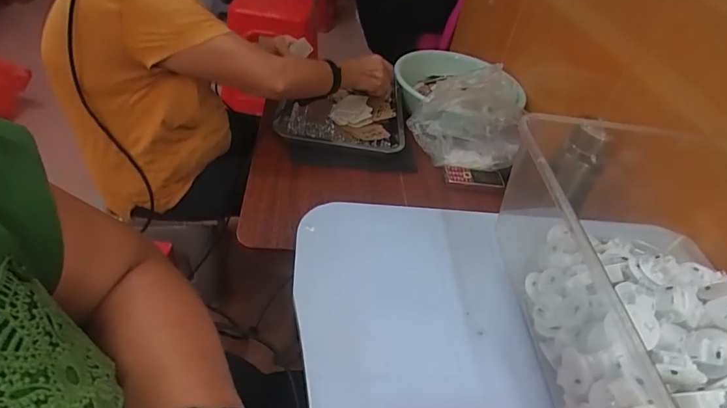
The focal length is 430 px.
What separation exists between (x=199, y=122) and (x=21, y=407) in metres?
0.722

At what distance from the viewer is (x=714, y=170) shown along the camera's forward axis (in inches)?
19.75

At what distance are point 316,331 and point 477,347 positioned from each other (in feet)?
0.481

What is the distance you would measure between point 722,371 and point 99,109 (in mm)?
871

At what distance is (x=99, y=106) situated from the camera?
731 mm

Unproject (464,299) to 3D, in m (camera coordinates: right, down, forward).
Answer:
(0.100, 0.094, 0.422)

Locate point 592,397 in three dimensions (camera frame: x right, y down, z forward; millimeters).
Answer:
(163, 138, 304)

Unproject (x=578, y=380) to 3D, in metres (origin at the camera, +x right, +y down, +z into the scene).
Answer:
(0.159, 0.131, 0.316)

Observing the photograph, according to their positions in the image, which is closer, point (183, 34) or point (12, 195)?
point (12, 195)

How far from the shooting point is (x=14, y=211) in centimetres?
21.4

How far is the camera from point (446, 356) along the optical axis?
381mm

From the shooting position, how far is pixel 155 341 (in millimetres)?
266

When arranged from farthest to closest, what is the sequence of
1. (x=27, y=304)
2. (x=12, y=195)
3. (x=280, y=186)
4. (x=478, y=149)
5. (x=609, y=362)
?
(x=478, y=149), (x=280, y=186), (x=609, y=362), (x=12, y=195), (x=27, y=304)

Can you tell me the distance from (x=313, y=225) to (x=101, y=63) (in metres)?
0.493

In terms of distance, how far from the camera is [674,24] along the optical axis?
72.0 cm

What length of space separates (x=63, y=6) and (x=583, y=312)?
0.824 metres

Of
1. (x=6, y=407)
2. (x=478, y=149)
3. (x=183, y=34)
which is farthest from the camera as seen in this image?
(x=478, y=149)

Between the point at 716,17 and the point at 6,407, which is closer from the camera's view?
the point at 6,407

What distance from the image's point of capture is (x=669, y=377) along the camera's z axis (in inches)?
11.39

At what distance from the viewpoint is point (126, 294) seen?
0.919 feet

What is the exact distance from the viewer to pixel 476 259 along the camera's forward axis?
456 millimetres

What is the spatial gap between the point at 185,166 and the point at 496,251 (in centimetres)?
63.0

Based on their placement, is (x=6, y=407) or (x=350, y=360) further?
(x=350, y=360)
